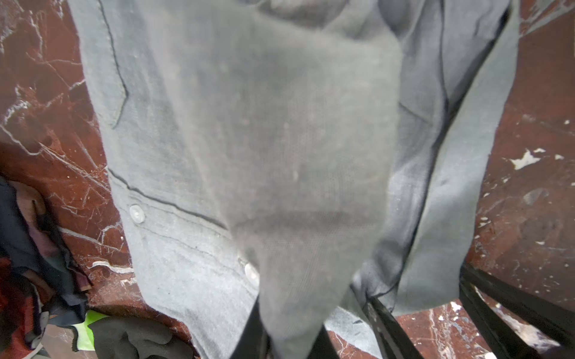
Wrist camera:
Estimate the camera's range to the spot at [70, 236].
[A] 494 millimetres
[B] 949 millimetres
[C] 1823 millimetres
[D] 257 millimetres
[D]
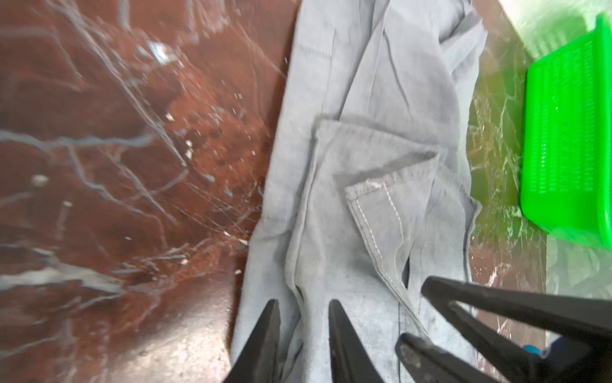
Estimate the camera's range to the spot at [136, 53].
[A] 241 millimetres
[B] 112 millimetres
[B]
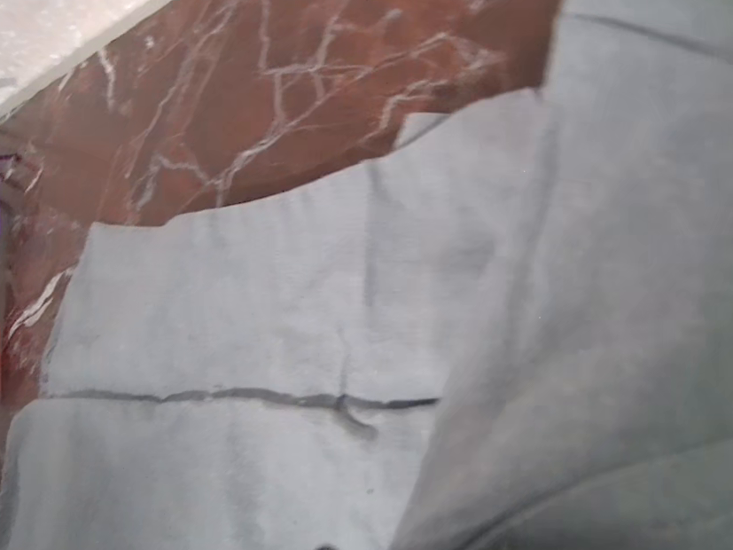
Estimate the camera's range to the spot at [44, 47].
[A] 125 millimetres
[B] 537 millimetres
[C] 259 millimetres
[B]
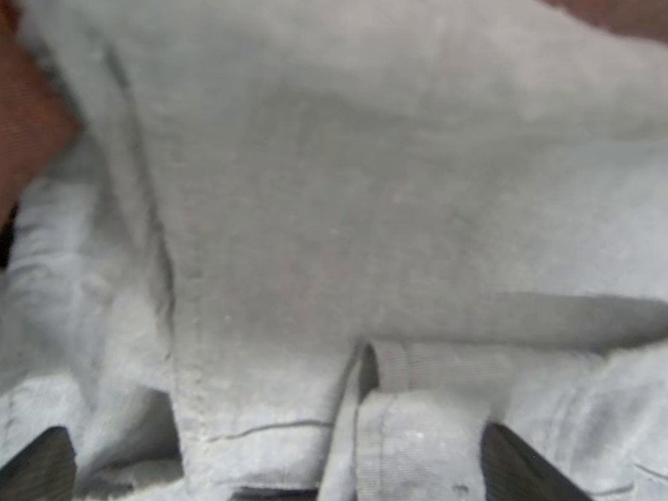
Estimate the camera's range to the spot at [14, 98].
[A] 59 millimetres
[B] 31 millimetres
[A]
